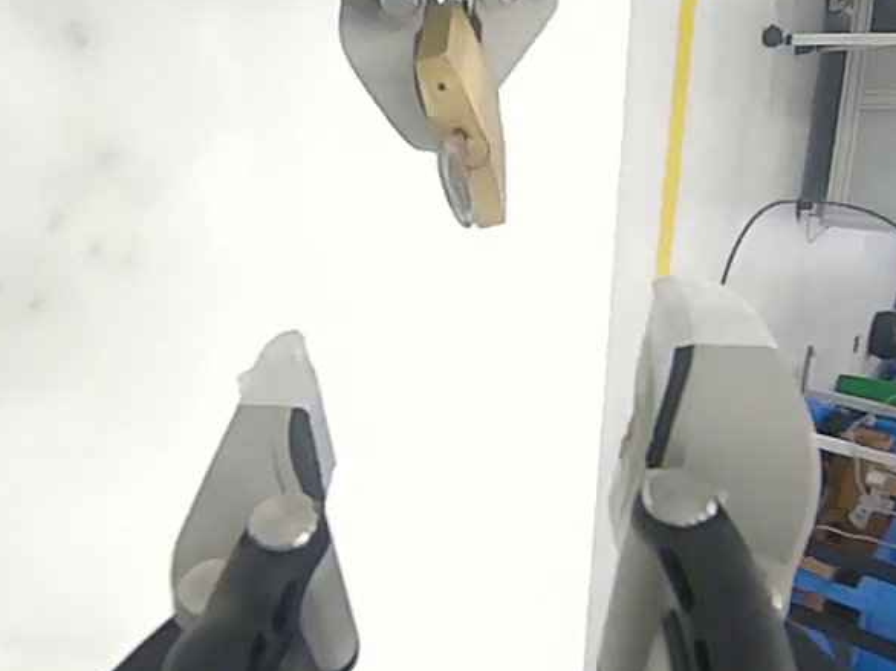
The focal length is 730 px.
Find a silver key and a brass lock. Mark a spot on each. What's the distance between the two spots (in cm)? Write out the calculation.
Silver key: pixel (465, 190), depth ≈ 19.0 cm
Brass lock: pixel (454, 77), depth ≈ 16.6 cm
Difference across the image ≈ 2.1 cm
Depth difference = 19.0 − 16.6 = 2.4 cm
Distance = √(difference across the image² + depth difference²) = √(2.1² + 2.4²) = 3.2 cm
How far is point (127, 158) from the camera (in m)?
0.268
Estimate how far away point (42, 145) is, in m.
0.245
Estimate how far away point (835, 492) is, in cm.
308.6
